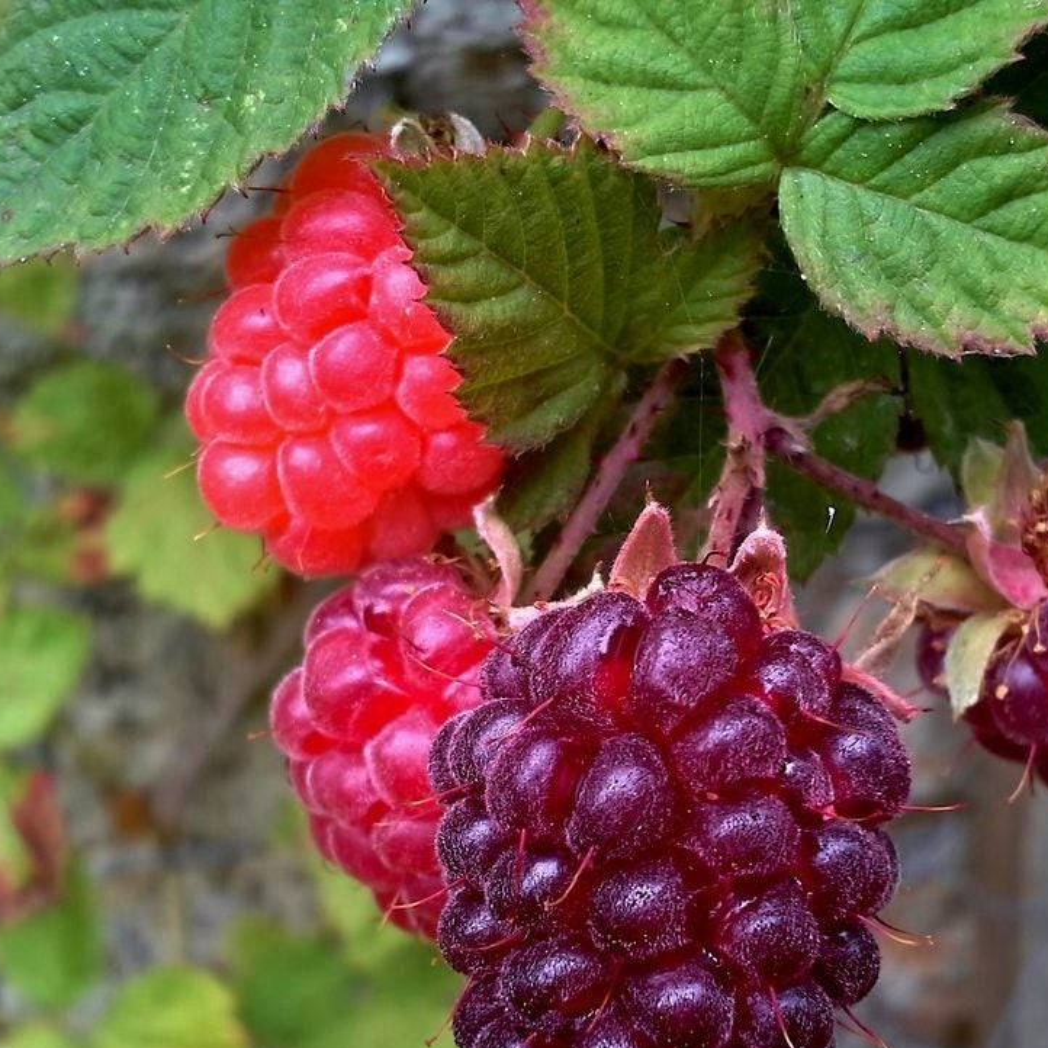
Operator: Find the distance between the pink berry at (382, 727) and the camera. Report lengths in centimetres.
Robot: around 11.8 cm
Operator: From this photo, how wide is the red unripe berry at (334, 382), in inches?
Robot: around 0.6 in
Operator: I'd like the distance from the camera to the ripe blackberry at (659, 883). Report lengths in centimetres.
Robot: around 10.1 cm
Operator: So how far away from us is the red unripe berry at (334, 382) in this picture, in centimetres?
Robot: around 11.7 cm
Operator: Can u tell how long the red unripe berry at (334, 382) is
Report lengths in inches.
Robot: around 0.9 in
